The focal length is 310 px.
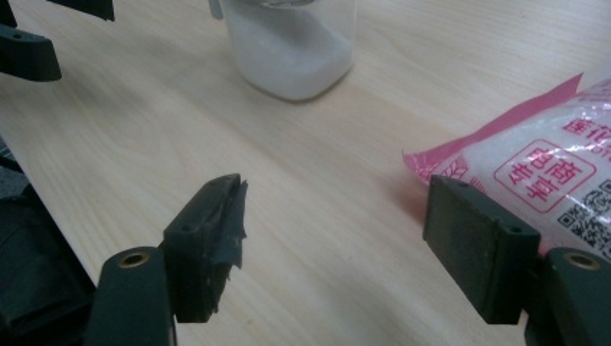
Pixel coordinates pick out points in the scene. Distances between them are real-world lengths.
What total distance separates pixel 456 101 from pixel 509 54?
7.5cm

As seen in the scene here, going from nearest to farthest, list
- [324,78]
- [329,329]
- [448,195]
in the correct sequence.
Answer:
[448,195], [329,329], [324,78]

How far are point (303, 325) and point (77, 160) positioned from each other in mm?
177

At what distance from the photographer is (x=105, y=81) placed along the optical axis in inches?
9.93

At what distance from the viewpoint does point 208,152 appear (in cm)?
19.7

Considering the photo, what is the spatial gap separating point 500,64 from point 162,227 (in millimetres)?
254

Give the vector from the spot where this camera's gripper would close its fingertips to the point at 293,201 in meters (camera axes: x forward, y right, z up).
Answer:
(0.057, -0.015, -0.009)

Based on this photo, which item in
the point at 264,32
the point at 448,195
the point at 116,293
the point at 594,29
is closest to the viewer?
the point at 116,293

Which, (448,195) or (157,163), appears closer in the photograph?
(448,195)

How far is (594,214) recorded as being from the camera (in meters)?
0.107

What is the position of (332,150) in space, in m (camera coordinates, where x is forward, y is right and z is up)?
(0.189, 0.016, 0.014)

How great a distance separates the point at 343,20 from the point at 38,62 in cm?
16.5

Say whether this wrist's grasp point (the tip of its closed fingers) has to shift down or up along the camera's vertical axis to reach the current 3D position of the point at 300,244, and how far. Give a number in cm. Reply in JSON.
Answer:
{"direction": "down", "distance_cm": 2.8}

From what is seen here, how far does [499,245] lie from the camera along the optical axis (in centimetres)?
6.6

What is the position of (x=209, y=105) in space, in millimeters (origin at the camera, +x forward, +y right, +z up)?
(224, -68, 48)

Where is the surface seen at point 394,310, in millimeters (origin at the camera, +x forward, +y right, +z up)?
(132, 38, -58)

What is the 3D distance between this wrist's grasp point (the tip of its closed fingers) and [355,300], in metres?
0.056

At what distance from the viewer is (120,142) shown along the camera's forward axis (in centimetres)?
20.8

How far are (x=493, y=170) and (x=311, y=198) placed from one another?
8.6cm

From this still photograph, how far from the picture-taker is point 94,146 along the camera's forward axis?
0.207 metres

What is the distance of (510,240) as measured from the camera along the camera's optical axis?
6.4 cm

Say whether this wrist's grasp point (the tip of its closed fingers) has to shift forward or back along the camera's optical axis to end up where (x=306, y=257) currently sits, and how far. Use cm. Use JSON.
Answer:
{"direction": "forward", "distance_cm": 3.7}

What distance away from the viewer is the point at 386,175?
175mm

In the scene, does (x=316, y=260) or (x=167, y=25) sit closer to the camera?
(x=316, y=260)

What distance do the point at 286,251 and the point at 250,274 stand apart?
0.020 m

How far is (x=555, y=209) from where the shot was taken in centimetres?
11.5
